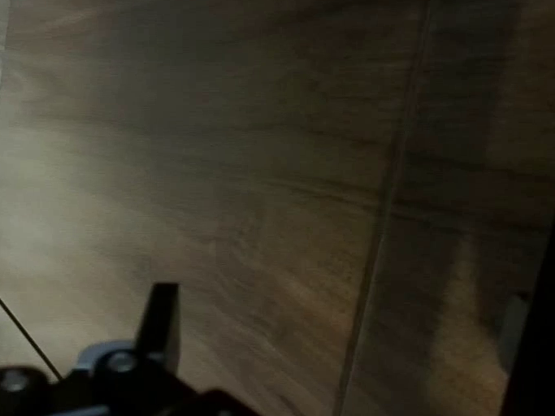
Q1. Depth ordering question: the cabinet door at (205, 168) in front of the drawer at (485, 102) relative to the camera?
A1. Nope.

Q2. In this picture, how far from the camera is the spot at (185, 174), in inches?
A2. 12.9 inches.

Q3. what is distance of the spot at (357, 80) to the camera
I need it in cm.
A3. 23.1 centimeters.

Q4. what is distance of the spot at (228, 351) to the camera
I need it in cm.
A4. 28.2 centimeters.

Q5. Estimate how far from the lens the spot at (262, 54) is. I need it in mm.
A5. 281 millimeters.

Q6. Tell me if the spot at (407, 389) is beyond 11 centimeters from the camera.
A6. Yep.

